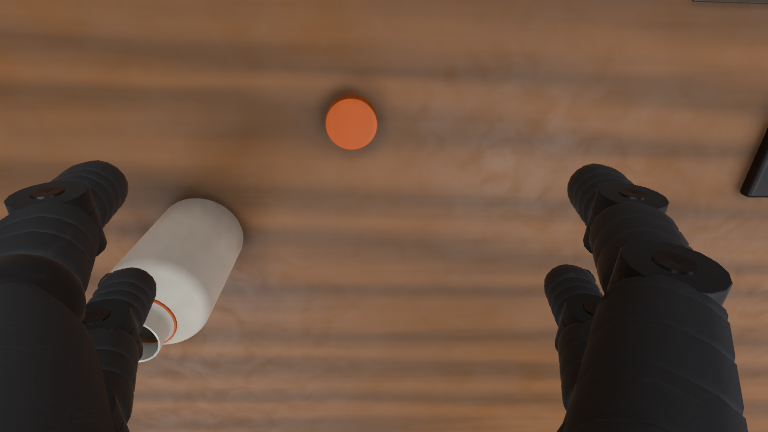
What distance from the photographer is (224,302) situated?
386 mm

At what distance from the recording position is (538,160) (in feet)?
1.113

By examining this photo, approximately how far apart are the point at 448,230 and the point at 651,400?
317 mm

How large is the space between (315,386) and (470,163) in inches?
11.10

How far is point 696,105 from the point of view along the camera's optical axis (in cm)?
32.6

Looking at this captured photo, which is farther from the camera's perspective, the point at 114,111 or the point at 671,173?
the point at 671,173

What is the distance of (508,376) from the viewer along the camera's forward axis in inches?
17.71

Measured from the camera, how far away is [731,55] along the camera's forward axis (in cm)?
31.0

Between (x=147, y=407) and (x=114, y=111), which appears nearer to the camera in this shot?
(x=114, y=111)

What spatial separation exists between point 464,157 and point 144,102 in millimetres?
241

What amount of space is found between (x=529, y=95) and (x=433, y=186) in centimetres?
10.0

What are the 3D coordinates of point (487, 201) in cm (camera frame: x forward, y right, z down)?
(35.4, 8.7, -1.2)

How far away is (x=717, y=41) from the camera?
1.000ft

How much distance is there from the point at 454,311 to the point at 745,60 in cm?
30.3

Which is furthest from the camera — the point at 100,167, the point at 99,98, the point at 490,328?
the point at 490,328

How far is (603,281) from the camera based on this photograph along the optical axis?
0.088 m

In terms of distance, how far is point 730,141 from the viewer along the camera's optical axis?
1.118 feet

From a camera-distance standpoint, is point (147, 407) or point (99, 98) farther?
point (147, 407)

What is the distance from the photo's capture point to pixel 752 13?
11.71 inches

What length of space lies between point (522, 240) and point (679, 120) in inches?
5.99

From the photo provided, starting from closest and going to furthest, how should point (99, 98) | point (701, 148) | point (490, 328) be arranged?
point (99, 98) → point (701, 148) → point (490, 328)

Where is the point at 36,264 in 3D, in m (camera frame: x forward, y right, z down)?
(0.072, -0.059, 0.008)

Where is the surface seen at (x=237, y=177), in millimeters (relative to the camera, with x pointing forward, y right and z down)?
(332, -116, -30)
